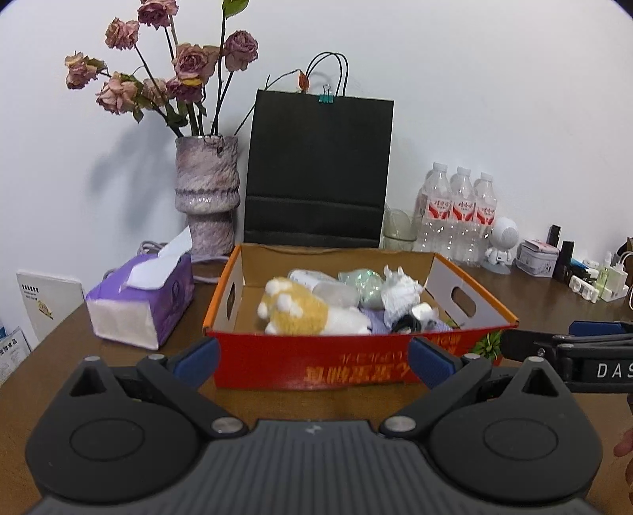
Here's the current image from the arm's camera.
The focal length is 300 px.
> which one is more distant the spot at pixel (223, 139) or the spot at pixel (276, 361)
the spot at pixel (223, 139)
> How far away from the viewer does the spot at pixel (522, 255) sit in cm?
65.8 centimeters
> what is distance of the spot at pixel (240, 351) to the camera
Give it in cm.
23.9 centimeters
